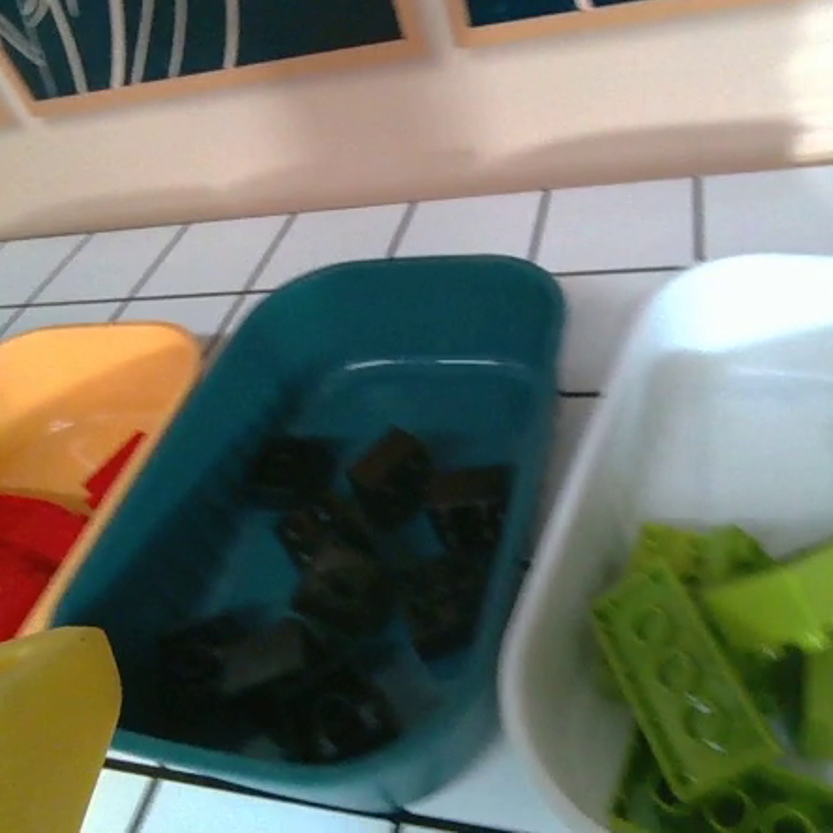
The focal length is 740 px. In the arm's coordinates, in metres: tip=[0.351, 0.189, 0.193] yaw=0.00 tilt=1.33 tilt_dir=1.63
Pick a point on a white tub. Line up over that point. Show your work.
White tub: at (758, 385)
Where the gripper would land: below the image
Offset right in the image ≈ 0.101 m
Offset up in the image ≈ 0.212 m
Image right, in the arm's axes = (cos(yaw), sin(yaw)) = (cos(0.00), sin(0.00)) = (1.000, 0.000)
Image up, in the arm's axes = (-sin(yaw), cos(yaw)) = (0.000, 1.000)
Move = offset right × image right + offset up × image up = 0.101 × (1.000, 0.000) + 0.212 × (0.000, 1.000) = (0.101, 0.212) m
Goal = tip + move = (0.351, 0.189) + (0.101, 0.212) = (0.452, 0.401) m
Distance to move = √(0.101² + 0.212²) = 0.235 m
Lined up before the move (within 0.02 m)? 0.235 ≥ 0.02, so no
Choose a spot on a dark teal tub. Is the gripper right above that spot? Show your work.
Dark teal tub: at (423, 299)
Where the gripper would land: below the image
Offset right in the image ≈ -0.050 m
Offset up in the image ≈ 0.272 m
Image right, in the arm's axes = (cos(yaw), sin(yaw)) = (cos(0.00), sin(0.00)) = (1.000, 0.000)
Image up, in the arm's axes = (-sin(yaw), cos(yaw)) = (0.000, 1.000)
Move = offset right × image right + offset up × image up = -0.050 × (1.000, 0.000) + 0.272 × (0.000, 1.000) = (-0.050, 0.272) m
Goal = tip + move = (0.351, 0.189) + (-0.050, 0.272) = (0.301, 0.461) m
Distance to move = √((-0.050)² + 0.272²) = 0.277 m
Lined up (within 0.02 m)? 0.277 ≥ 0.02, so no
